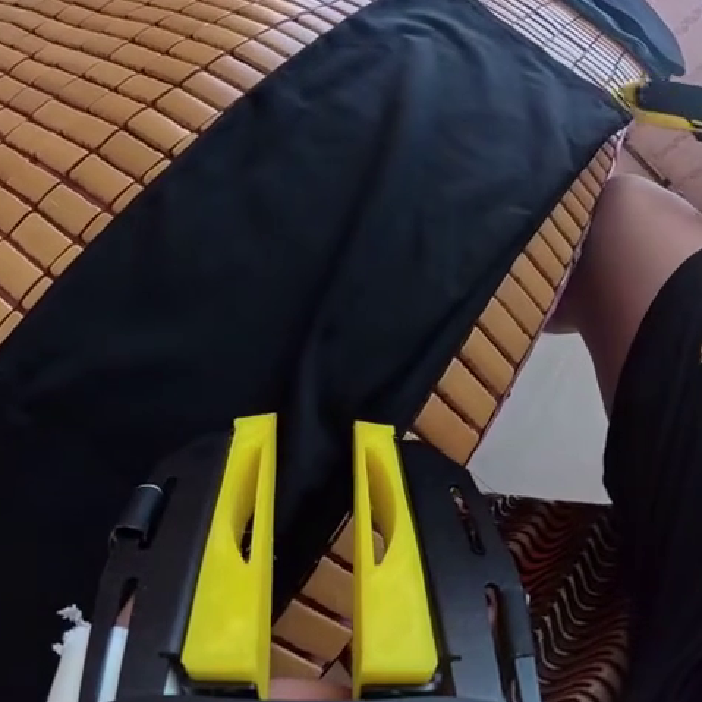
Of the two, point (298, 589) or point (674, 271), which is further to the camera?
point (674, 271)

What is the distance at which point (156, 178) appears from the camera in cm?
22.8

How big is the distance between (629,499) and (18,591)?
414mm

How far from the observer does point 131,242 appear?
0.21 meters

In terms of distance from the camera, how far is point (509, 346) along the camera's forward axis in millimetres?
254

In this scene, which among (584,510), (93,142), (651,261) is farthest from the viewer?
(584,510)

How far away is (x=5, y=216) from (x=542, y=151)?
1.322ft

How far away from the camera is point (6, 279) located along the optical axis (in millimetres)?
190

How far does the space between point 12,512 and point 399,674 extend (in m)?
0.20

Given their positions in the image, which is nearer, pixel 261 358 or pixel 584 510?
pixel 261 358

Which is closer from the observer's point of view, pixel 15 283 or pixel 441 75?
pixel 15 283

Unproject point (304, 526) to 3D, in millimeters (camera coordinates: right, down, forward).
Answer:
(-22, 85, 187)

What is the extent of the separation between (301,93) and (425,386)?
0.22 m

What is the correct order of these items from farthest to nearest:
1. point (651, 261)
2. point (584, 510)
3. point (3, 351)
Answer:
1. point (584, 510)
2. point (651, 261)
3. point (3, 351)

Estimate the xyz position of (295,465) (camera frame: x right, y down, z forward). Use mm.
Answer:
(-27, 55, 193)

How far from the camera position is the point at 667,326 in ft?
0.87

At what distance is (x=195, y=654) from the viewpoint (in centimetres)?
5.2

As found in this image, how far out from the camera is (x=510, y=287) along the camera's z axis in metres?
0.27

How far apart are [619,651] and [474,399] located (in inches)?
9.68

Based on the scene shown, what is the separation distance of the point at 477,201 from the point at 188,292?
0.20 m

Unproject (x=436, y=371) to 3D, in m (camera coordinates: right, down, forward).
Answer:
(0.047, 0.011, 0.228)

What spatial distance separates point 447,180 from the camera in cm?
27.2

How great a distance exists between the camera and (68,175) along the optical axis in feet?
0.71
